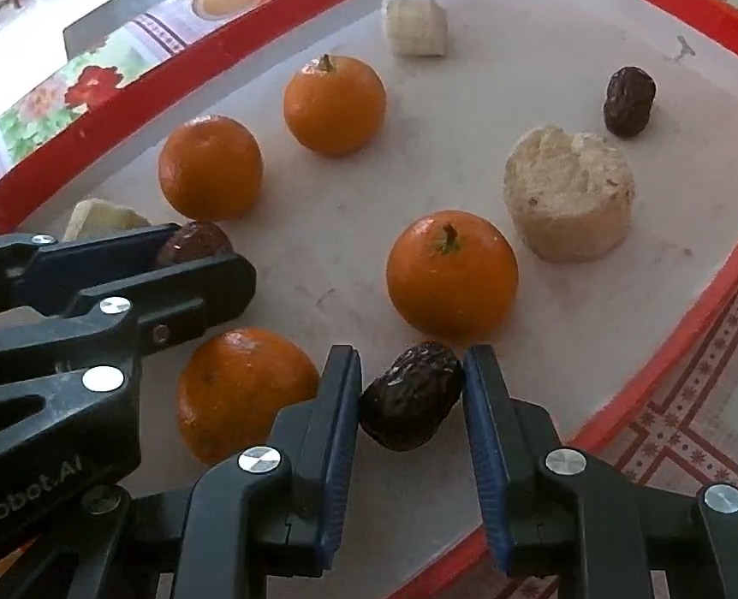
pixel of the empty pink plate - Not in this picture.
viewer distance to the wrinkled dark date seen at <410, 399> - 11.3 cm.
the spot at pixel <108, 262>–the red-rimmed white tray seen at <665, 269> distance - 15.9 cm.
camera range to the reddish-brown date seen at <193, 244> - 14.1 cm.
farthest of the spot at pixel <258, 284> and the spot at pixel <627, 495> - The spot at pixel <258, 284>.
